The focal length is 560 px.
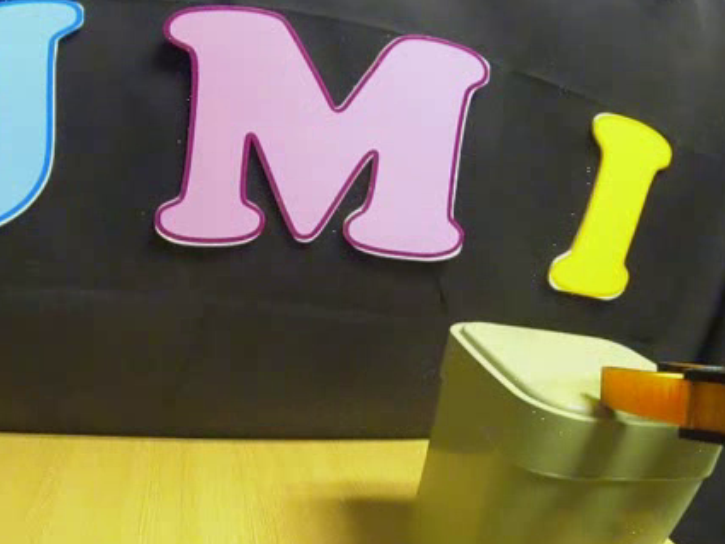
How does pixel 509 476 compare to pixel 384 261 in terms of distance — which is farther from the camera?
pixel 384 261

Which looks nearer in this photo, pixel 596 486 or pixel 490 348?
pixel 596 486

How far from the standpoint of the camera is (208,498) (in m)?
0.550

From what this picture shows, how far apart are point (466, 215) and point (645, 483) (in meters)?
0.386

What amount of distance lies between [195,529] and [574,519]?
0.384 m

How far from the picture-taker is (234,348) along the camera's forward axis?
2.015 feet

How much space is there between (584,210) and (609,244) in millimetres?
68

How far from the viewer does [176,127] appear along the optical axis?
50.7cm

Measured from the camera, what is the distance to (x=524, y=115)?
0.623m

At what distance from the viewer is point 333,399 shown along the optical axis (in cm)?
67.9

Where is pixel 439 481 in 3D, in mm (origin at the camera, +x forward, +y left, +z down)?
(437, -75, 195)

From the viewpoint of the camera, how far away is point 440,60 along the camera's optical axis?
0.577 m

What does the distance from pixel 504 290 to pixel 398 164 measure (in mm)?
210

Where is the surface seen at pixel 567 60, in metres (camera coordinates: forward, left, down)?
(0.614, -0.279, -0.312)

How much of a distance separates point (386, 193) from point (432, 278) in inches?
5.01

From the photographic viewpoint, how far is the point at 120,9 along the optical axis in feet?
1.491

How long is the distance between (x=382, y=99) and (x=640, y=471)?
17.86 inches

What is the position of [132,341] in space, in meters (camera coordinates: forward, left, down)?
(0.571, 0.258, 0.085)

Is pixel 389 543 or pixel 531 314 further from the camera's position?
pixel 531 314

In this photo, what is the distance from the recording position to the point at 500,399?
1.143 ft

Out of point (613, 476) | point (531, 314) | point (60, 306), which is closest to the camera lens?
point (613, 476)

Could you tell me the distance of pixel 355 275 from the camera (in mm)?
621

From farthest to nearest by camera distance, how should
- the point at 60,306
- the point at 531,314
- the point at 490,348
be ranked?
1. the point at 531,314
2. the point at 60,306
3. the point at 490,348
